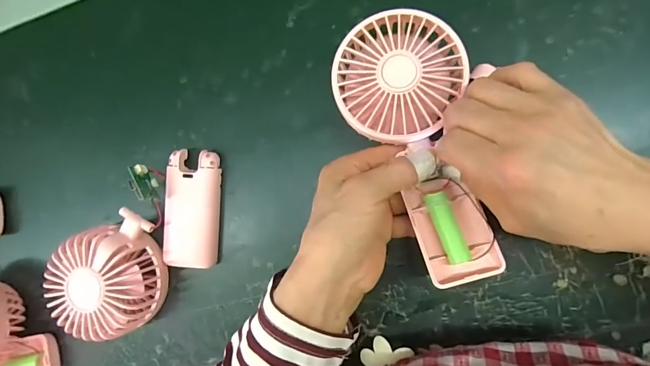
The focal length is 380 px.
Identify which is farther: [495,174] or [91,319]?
[91,319]

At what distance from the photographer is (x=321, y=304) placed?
0.232 metres

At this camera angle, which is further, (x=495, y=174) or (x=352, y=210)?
(x=352, y=210)

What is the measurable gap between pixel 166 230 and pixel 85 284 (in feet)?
0.225

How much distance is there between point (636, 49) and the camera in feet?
0.890

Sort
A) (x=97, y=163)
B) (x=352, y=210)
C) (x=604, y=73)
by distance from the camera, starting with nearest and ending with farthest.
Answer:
(x=352, y=210), (x=604, y=73), (x=97, y=163)

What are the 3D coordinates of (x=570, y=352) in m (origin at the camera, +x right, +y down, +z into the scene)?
(0.146, 0.101, 0.229)

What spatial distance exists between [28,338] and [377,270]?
12.53 inches

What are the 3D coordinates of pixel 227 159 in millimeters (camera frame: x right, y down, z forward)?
(-82, -20, 316)

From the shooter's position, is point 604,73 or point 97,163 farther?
point 97,163

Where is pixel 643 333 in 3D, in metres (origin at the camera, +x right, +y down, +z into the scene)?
(0.221, 0.105, 0.270)

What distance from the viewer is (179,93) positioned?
0.323 metres

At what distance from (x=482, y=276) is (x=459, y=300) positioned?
2.38 inches

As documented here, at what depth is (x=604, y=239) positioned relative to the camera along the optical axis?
192 mm

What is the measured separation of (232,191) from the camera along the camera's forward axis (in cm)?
31.9

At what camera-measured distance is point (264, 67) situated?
0.311 meters

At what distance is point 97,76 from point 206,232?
171 mm

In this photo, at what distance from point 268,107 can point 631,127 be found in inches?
10.43

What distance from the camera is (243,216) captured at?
0.314 meters

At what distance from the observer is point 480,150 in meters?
0.204

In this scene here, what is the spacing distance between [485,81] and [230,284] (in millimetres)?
244

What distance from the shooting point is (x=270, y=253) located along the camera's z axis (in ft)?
1.003

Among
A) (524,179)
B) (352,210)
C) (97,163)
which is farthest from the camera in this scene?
(97,163)
